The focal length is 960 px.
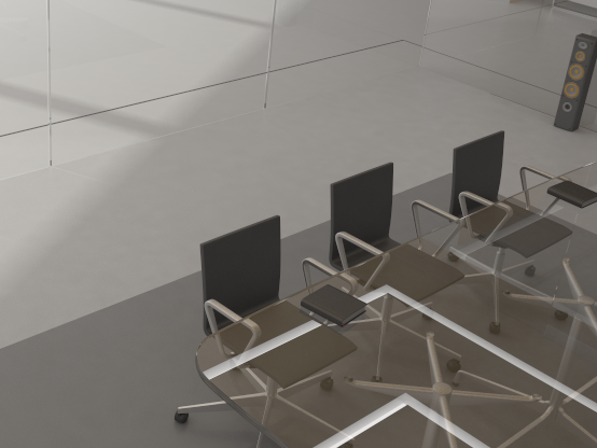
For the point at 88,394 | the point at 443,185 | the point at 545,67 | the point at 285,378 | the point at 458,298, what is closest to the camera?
the point at 285,378

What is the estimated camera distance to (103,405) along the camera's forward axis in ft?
13.0

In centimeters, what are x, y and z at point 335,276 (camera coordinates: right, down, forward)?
(14, 20, 369)

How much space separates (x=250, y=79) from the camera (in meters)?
6.92

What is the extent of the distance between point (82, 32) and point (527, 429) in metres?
3.79

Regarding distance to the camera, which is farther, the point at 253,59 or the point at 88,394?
the point at 253,59

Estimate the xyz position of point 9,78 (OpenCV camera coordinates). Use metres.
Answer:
(-1.68, -0.85, 5.43)

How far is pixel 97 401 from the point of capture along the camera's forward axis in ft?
13.0

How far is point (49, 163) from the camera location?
5.89 m

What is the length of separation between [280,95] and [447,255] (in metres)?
3.56

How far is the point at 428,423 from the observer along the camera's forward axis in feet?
9.76

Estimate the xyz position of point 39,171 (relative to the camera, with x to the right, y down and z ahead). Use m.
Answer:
(-1.61, -0.33, 5.83)

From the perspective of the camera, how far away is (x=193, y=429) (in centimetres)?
390

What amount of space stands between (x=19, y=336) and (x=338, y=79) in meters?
4.07

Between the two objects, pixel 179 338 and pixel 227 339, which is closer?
pixel 227 339

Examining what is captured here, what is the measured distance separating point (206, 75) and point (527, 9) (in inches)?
104

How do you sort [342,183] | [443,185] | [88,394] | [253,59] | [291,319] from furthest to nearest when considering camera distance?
[253,59]
[443,185]
[342,183]
[88,394]
[291,319]

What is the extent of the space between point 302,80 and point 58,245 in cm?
289

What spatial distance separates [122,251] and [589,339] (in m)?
2.55

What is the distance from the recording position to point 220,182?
597cm

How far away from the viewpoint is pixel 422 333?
341cm

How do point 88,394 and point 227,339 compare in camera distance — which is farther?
point 88,394

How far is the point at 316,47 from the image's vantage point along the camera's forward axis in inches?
288
